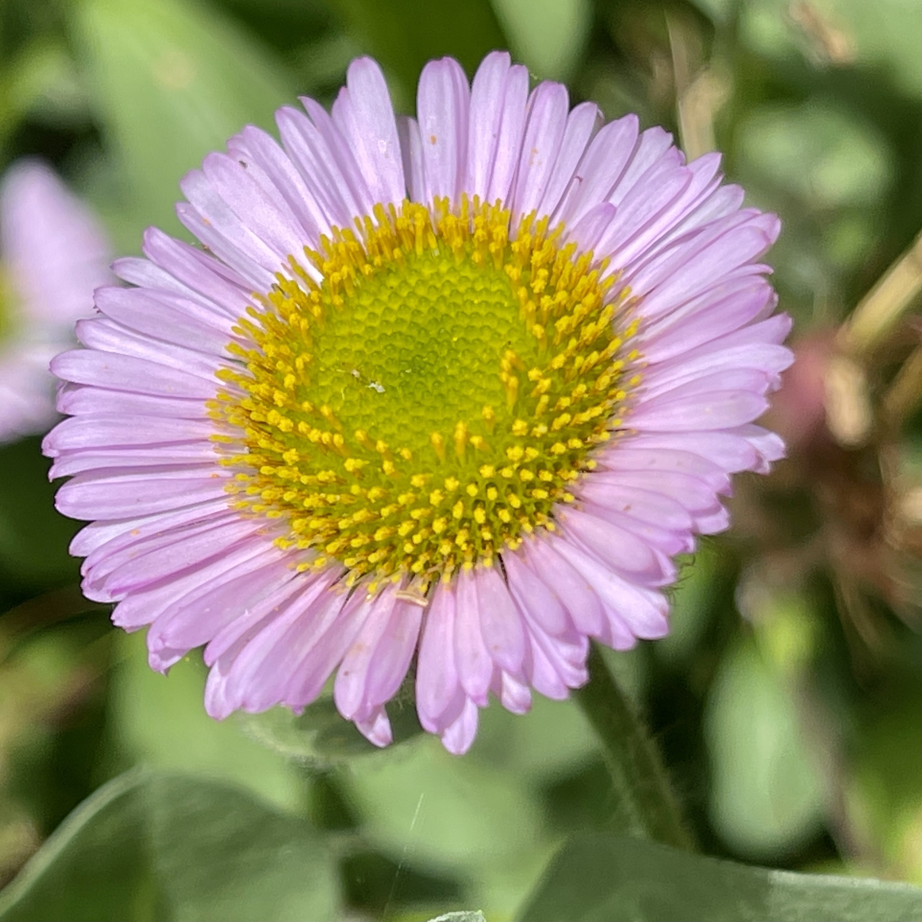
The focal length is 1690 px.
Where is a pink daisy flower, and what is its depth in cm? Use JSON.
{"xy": [421, 401], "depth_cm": 7.4}
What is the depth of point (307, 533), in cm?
7.3
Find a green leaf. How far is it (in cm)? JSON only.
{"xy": [758, 759], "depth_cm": 9.5}
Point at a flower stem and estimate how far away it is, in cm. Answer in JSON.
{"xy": [631, 761], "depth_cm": 7.5}
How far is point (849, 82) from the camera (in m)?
0.097
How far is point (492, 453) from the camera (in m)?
0.072
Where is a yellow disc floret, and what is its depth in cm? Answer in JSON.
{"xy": [426, 390], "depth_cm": 7.4}
